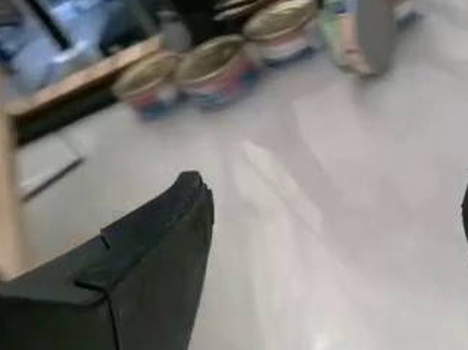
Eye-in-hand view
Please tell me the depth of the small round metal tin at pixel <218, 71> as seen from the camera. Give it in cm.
49.3cm
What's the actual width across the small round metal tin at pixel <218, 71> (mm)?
77mm
